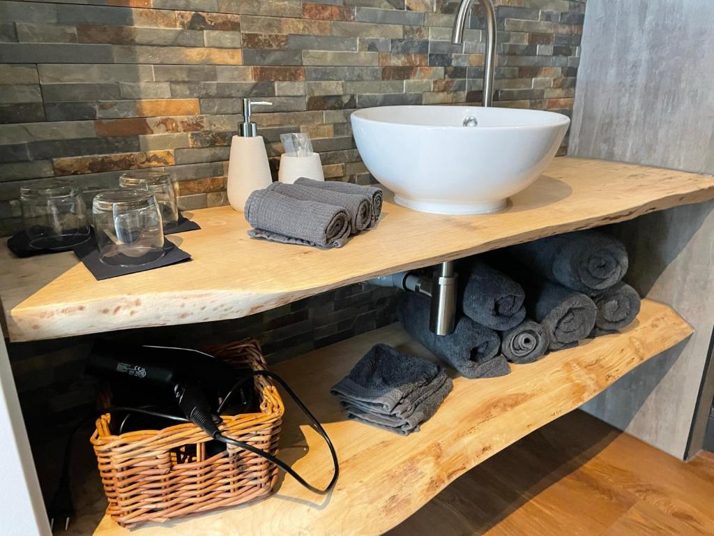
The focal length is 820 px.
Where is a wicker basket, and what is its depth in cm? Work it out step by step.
Location: (184, 460)
Edges: (109, 500), (283, 410)
Apparent size = √((283 - 109)² + (500 - 410)²) = 196 px
True size ≈ 25.7 cm
Depth = focal length × true size / apparent size = 820 × 25.7 / 196 = 107.5 cm
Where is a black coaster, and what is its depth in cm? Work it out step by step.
Location: (116, 271)
Edges: (83, 262), (190, 259)
Apparent size = √((190 - 83)² + (262 - 259)²) = 107 px
True size ≈ 14.1 cm
Depth = focal length × true size / apparent size = 820 × 14.1 / 107 = 108.1 cm
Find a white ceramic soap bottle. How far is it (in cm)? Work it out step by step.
Location: (246, 161)
Edges: (240, 211), (249, 98)
Apparent size = √((249 - 240)² + (211 - 98)²) = 113 px
True size ≈ 17.7 cm
Depth = focal length × true size / apparent size = 820 × 17.7 / 113 = 128.4 cm
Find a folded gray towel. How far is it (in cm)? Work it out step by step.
Location: (575, 260)
Edges: (508, 251), (627, 264)
Apparent size = √((627 - 508)² + (264 - 251)²) = 120 px
True size ≈ 21.7 cm
Depth = focal length × true size / apparent size = 820 × 21.7 / 120 = 148.3 cm
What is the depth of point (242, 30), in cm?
128.8
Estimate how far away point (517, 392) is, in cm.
138.5
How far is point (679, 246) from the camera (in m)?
1.67
